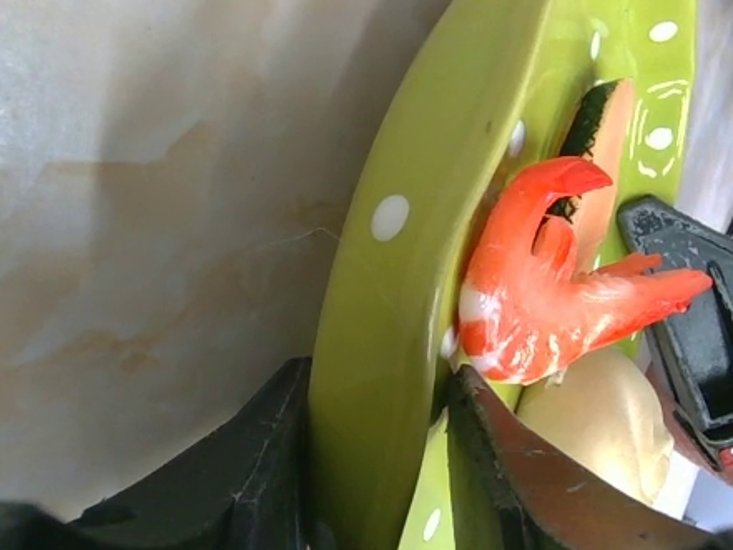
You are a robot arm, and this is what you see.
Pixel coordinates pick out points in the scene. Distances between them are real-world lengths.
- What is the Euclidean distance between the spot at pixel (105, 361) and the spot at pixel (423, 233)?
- ~54 millimeters.
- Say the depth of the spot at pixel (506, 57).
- ~116 millimeters.
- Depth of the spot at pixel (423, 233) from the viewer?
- ~113 millimeters.
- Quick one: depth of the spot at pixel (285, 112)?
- ~127 millimeters.
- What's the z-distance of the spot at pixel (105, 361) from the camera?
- ~113 millimeters.
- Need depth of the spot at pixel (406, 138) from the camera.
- ~120 millimeters.
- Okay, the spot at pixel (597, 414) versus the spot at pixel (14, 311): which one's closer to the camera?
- The spot at pixel (14, 311).
